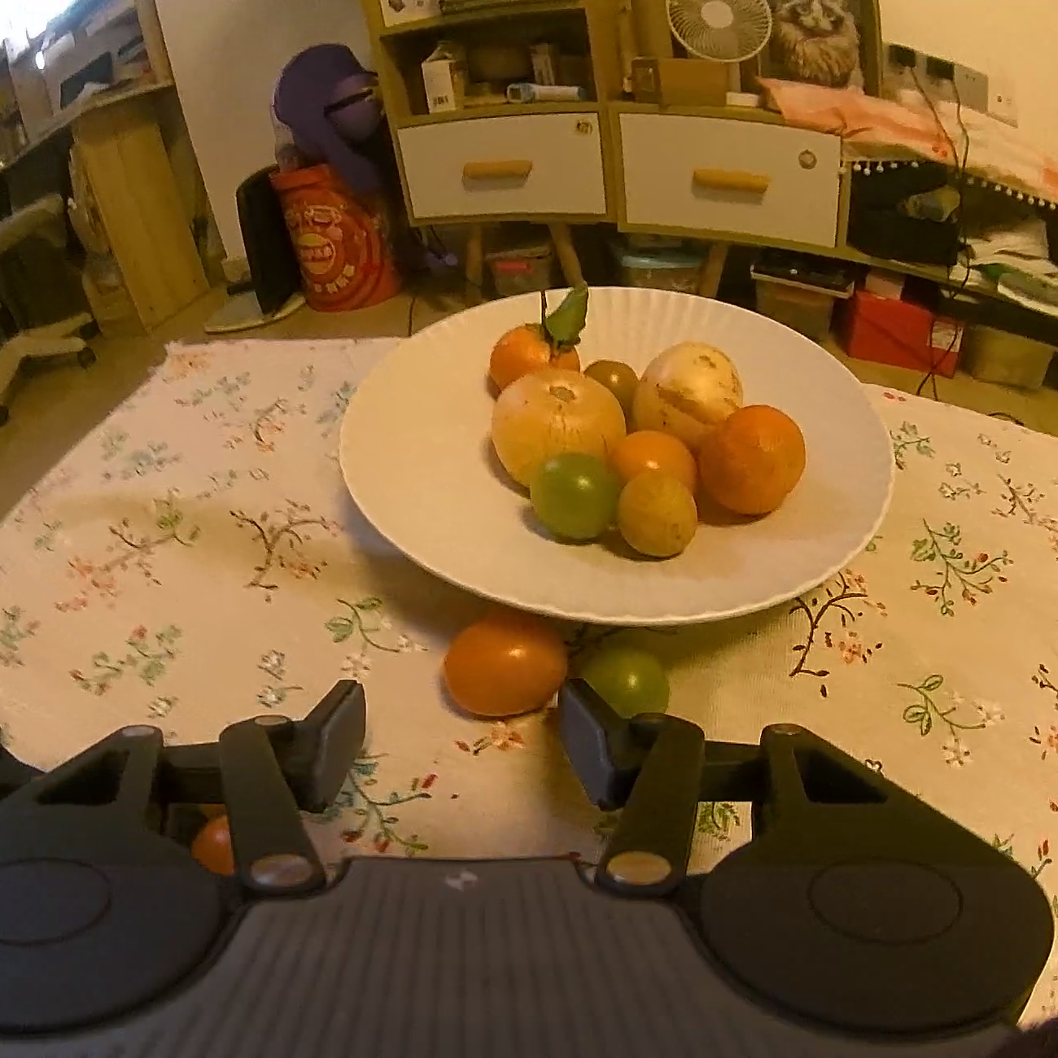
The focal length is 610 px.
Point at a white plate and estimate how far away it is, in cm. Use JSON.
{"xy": [421, 472], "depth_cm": 22.3}
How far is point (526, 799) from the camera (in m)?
0.159
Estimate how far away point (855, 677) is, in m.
0.157
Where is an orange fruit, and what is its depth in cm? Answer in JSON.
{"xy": [755, 456], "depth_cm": 17.4}
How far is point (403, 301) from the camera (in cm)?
123.2
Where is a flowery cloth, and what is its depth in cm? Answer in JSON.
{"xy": [194, 574], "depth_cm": 24.1}
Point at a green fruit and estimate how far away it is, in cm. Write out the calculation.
Position in the image: (574, 490)
Endpoints: (530, 487), (616, 505)
Size in the image = √((616 - 530)² + (505 - 487)²) = 88 px
Physical size ≈ 2.9 cm
Distance from the camera = focal length · physical size / size in the image = 610 · 2.9 / 88 = 20.1 cm
